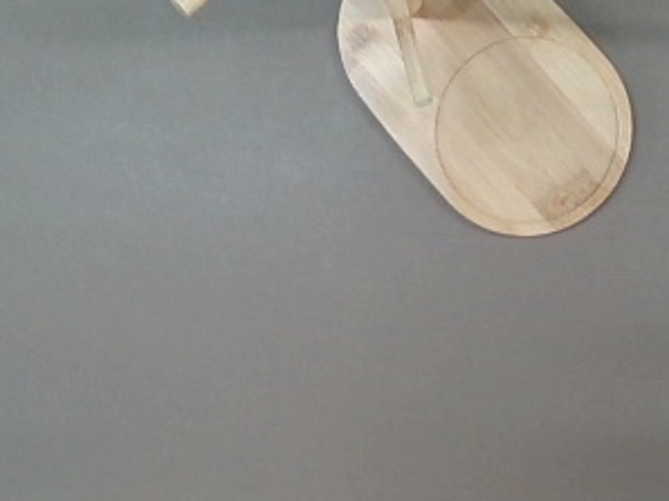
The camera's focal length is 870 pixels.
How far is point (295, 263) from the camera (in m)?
0.601
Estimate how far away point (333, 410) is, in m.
0.614
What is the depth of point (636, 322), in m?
0.595
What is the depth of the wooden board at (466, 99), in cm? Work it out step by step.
Actual size ≈ 13.4 cm
Opposite edges: (407, 153), (562, 13)
Apparent size = √((562 − 407)² + (153 − 13)²) = 209 px
Depth = focal length × actual size / apparent size = 870 × 13.4 / 209 = 55.8 cm
